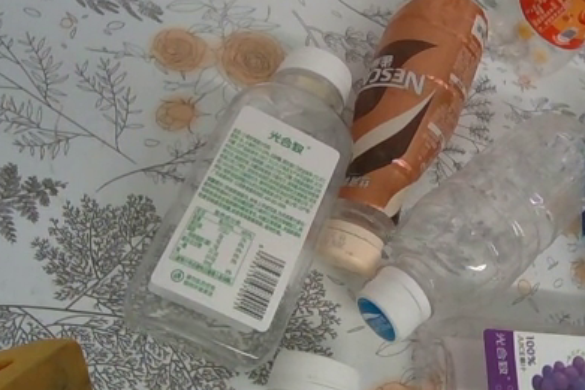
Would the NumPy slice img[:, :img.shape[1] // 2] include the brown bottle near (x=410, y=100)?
No.
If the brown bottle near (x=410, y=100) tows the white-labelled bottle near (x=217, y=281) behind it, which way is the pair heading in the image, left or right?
Right.
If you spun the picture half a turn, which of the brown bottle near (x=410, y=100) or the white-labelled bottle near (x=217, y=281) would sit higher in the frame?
The white-labelled bottle.
